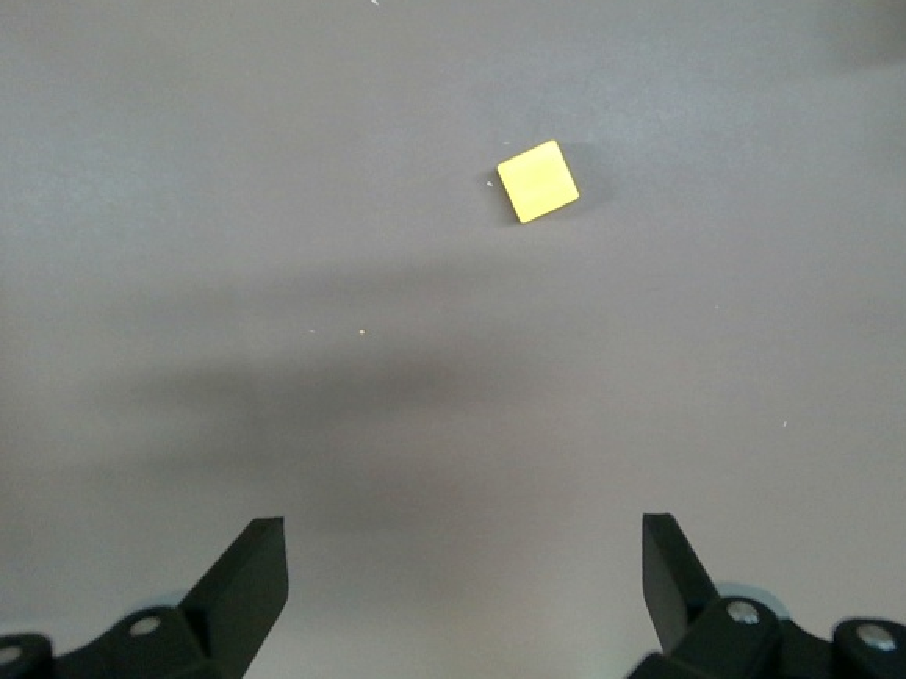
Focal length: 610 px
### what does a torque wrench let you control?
it lets you control how tightly a bolt or nut is turned.

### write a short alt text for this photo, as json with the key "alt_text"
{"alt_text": "a lone block on a plain grey surface, with two dark gripper fingers at the bottom of the view"}

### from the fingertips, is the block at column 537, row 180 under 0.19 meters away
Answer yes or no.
No.

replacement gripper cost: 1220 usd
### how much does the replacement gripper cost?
1220 usd

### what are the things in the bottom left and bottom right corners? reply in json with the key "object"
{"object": "gripper fingers"}

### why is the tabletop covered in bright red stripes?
it isn't, the surface is plain grey with some soft shadows and a few tiny specks.

